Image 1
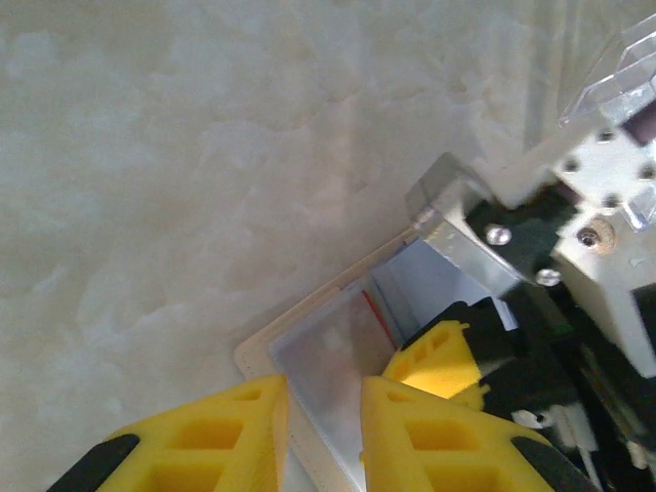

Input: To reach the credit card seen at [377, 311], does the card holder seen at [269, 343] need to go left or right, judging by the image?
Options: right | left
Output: right
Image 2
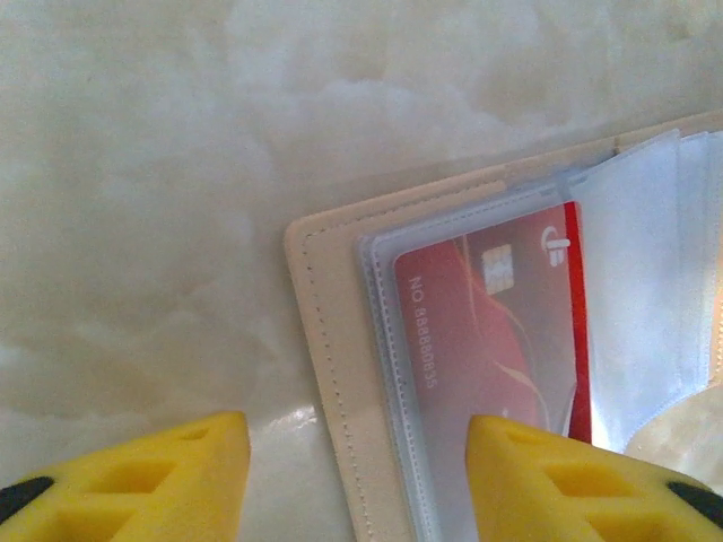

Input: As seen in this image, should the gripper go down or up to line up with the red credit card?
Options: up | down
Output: up
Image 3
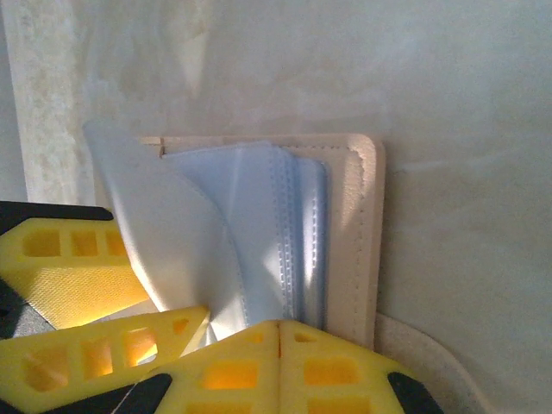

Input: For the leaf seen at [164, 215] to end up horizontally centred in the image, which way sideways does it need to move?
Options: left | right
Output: right
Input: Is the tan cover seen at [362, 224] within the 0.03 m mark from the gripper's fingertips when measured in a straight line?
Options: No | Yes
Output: No
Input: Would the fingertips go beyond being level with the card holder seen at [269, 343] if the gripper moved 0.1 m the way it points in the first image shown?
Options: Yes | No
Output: Yes
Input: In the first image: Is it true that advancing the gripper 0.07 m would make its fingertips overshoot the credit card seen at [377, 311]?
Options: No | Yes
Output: No
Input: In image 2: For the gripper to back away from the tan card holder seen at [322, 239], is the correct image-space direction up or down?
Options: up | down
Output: down
